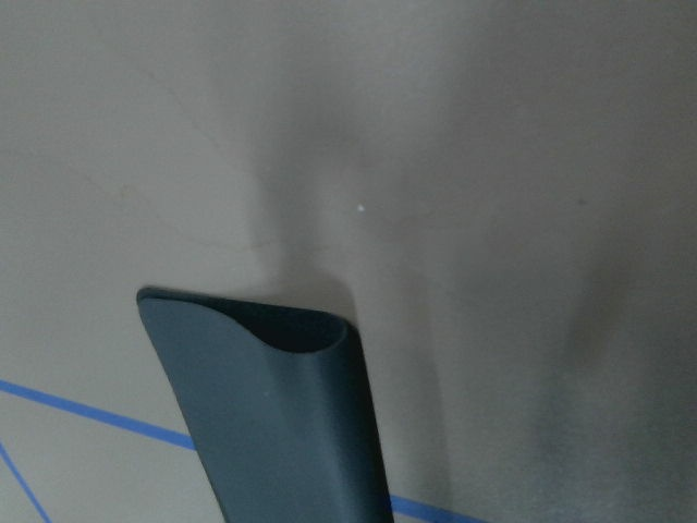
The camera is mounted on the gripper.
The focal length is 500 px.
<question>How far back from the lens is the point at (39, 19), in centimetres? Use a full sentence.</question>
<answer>The point at (39, 19) lies at roughly 15.4 centimetres from the camera.</answer>
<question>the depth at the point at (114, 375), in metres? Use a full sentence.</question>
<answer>The distance between the lens and the point at (114, 375) is 0.240 metres.</answer>
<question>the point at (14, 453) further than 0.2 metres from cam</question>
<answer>yep</answer>
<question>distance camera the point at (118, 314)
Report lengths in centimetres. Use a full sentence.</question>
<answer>The camera sees the point at (118, 314) at a depth of 21.4 centimetres.</answer>
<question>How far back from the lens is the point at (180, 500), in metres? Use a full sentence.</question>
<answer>Along the camera's viewing axis, the point at (180, 500) is 0.275 metres out.</answer>
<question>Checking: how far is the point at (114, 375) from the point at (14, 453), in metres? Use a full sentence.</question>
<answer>The straight-line distance between the point at (114, 375) and the point at (14, 453) is 0.177 metres.</answer>
